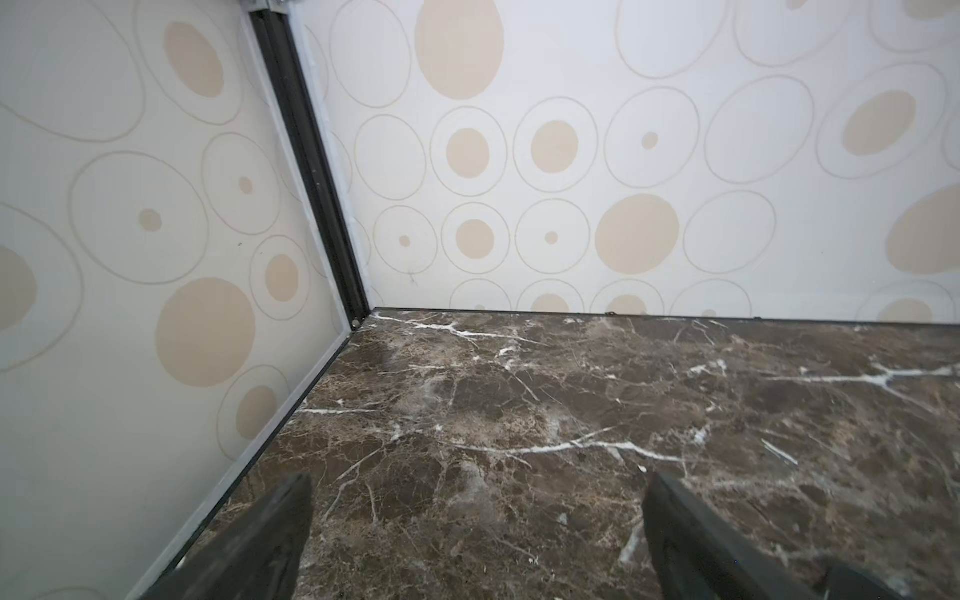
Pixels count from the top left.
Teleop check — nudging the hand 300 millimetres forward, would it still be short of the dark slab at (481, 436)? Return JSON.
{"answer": false}
